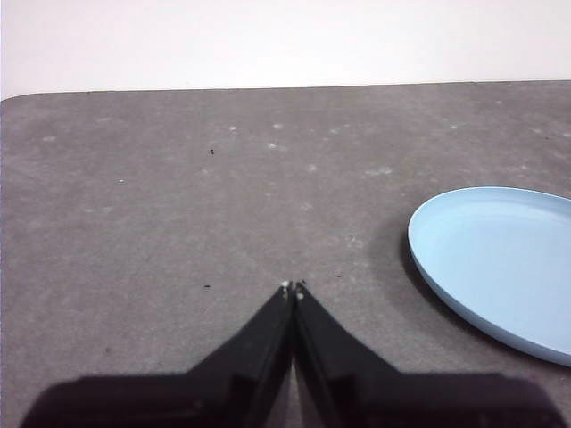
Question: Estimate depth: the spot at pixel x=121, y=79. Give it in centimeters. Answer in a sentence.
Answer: The distance from the camera to the spot at pixel x=121, y=79 is 72.0 cm.

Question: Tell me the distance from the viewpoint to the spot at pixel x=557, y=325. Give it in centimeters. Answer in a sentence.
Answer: The camera is separated from the spot at pixel x=557, y=325 by 27.7 cm.

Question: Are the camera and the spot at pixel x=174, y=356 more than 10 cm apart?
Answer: Yes

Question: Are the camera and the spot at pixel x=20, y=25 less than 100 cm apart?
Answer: Yes

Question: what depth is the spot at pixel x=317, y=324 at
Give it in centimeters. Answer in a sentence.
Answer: The spot at pixel x=317, y=324 appears at a camera distance of 10.0 cm.

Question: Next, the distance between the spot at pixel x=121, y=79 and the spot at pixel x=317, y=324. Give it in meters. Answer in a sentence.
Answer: The distance separating the spot at pixel x=121, y=79 and the spot at pixel x=317, y=324 is roughly 0.742 m.

